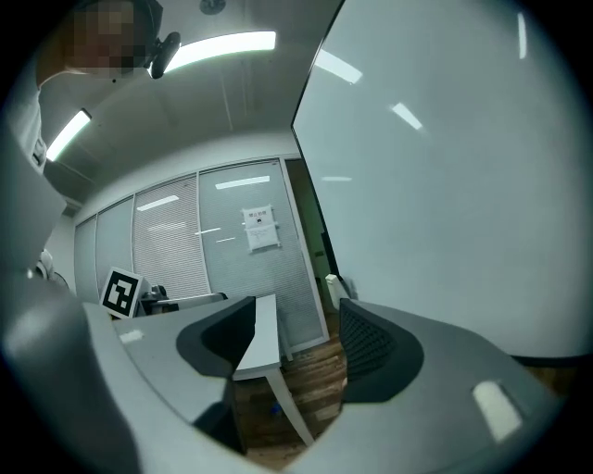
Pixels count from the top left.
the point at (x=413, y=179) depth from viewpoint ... 195 mm
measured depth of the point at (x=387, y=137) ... 214 mm
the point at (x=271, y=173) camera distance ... 1605 mm
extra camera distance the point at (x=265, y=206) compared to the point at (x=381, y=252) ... 1210 mm
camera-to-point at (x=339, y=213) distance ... 424 mm
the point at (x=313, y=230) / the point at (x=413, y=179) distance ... 1508 mm
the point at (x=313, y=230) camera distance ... 1701 mm
